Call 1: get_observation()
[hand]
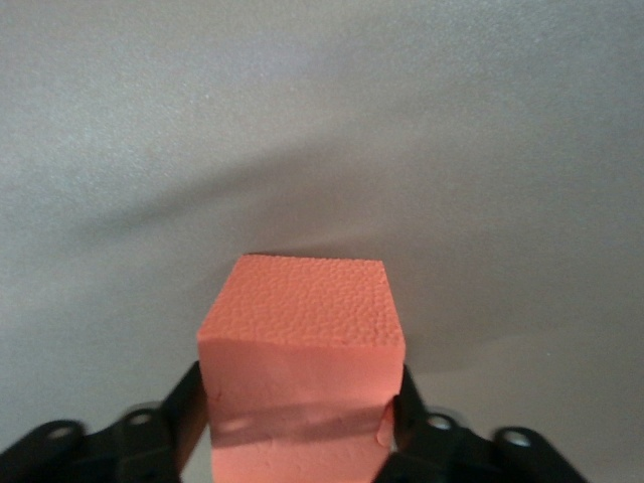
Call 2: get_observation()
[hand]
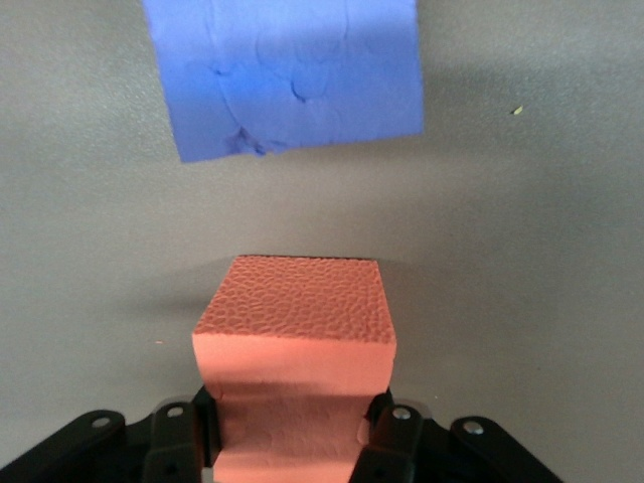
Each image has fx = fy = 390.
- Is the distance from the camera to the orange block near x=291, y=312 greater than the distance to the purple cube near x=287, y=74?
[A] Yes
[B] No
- [A]
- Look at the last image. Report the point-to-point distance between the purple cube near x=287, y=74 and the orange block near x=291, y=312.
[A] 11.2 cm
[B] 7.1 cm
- [B]
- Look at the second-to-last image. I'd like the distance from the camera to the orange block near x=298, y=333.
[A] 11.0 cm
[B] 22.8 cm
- [A]
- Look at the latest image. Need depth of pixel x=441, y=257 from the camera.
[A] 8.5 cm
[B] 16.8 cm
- [B]
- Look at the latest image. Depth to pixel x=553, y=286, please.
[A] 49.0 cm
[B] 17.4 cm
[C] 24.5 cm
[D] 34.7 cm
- [B]
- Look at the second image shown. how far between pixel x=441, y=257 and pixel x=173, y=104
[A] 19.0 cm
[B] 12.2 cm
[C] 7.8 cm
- [B]
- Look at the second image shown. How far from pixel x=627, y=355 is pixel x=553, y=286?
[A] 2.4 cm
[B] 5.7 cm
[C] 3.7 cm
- [B]
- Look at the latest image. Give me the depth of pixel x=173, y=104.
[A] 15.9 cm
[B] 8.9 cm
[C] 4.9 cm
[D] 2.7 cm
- [B]
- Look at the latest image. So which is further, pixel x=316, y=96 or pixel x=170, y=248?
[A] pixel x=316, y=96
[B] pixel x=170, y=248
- [B]
